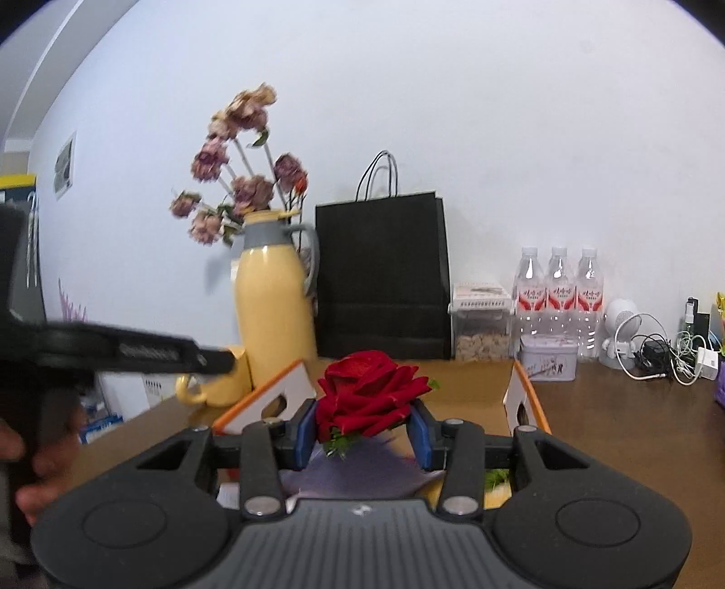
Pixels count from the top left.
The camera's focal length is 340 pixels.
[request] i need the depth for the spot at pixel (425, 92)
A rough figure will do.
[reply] 58 centimetres.
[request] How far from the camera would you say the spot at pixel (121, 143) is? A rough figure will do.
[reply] 95 centimetres.
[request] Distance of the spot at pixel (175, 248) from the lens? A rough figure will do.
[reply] 94 centimetres.
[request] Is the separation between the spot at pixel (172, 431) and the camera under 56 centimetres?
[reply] Yes.
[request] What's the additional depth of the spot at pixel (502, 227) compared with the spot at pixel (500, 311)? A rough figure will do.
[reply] 9 centimetres.
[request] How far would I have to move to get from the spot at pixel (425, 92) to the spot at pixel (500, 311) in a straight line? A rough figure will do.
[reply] 48 centimetres.
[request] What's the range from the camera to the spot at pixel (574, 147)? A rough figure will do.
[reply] 50 centimetres.
